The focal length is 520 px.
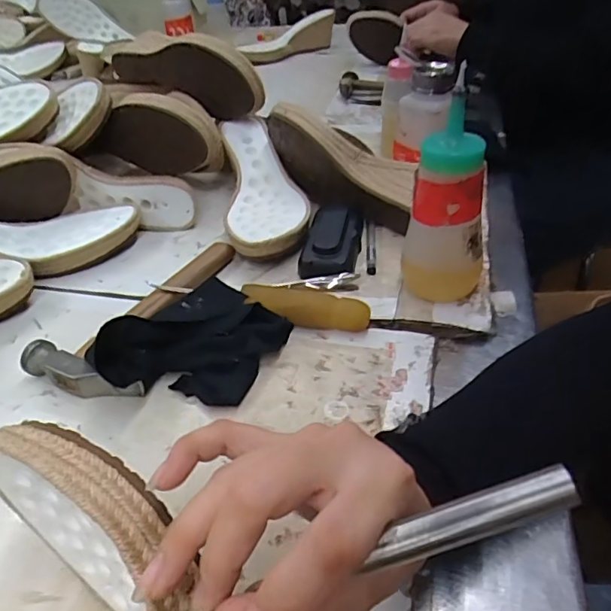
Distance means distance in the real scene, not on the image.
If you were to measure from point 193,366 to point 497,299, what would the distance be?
262mm

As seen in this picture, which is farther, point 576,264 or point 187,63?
point 576,264

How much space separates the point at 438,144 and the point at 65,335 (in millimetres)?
333

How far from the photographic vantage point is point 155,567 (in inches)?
7.07

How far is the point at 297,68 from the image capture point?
1109mm

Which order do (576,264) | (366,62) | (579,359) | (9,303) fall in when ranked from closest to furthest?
1. (579,359)
2. (9,303)
3. (366,62)
4. (576,264)

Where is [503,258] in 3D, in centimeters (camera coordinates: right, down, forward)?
(19.1, -4.5, 50.5)

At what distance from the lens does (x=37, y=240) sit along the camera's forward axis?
514mm

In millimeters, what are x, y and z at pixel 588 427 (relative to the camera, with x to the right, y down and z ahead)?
(185, 80, 342)

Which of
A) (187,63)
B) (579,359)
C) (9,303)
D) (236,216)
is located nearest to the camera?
(579,359)

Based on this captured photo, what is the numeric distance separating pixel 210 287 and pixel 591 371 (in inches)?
11.14

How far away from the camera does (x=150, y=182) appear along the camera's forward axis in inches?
21.15

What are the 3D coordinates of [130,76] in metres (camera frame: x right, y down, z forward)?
(-0.225, -0.294, 0.670)

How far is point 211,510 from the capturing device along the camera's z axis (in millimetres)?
186

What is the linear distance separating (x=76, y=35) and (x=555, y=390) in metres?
1.08

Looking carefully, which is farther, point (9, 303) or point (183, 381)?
point (9, 303)

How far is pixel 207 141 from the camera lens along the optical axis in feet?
1.80

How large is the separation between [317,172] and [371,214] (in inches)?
2.85

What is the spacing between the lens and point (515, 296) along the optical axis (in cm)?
45.3

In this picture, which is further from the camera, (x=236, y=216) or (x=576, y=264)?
(x=576, y=264)

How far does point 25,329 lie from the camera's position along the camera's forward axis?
443 millimetres

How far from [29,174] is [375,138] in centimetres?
45.7

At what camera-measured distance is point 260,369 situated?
38.0 centimetres
